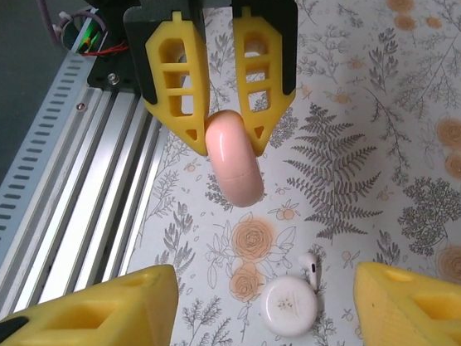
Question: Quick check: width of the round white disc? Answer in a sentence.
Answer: A gripper closing on the round white disc needs an opening of about 4.7 cm.

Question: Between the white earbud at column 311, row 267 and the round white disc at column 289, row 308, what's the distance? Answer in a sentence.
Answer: The actual distance between the white earbud and the round white disc is close to 4.0 cm.

